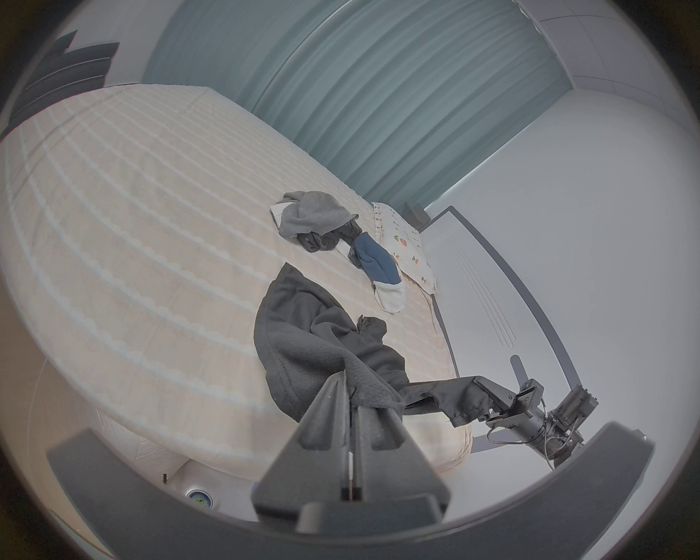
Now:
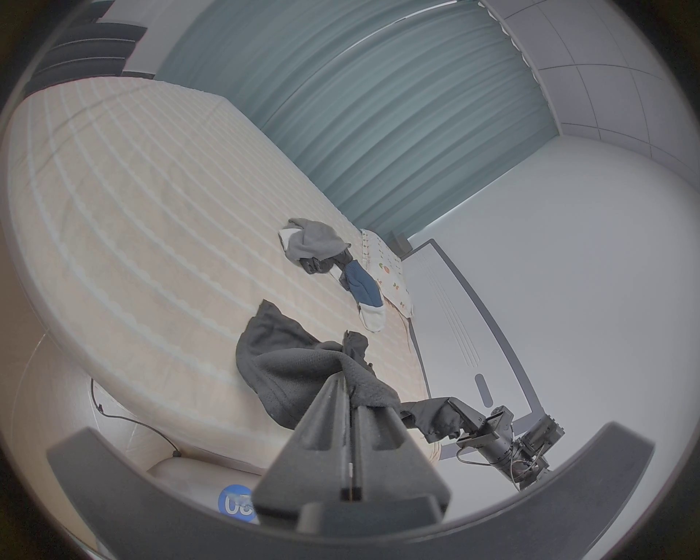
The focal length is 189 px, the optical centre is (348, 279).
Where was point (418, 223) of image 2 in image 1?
[434, 191]
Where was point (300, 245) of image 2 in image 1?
[294, 218]
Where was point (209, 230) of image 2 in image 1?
[183, 214]
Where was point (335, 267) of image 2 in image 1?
[341, 242]
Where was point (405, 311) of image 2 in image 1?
[427, 287]
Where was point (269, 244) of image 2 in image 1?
[258, 223]
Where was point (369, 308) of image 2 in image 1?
[385, 286]
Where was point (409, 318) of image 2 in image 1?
[433, 295]
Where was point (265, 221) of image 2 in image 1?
[253, 199]
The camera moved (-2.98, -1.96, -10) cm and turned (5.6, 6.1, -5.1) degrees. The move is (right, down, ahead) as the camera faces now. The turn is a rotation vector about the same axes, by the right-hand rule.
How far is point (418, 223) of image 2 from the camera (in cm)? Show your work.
In image 1: (434, 191)
Lens distortion: too large to triangulate
Depth ≈ 180.0 cm
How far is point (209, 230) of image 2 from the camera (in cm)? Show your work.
In image 1: (183, 214)
Lens distortion: too large to triangulate
Depth ≈ 37.3 cm
